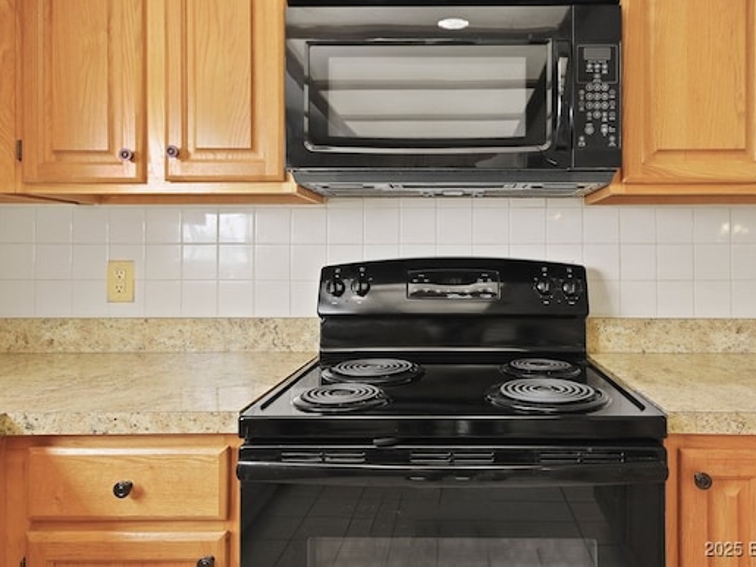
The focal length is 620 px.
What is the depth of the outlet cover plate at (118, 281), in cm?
188.1
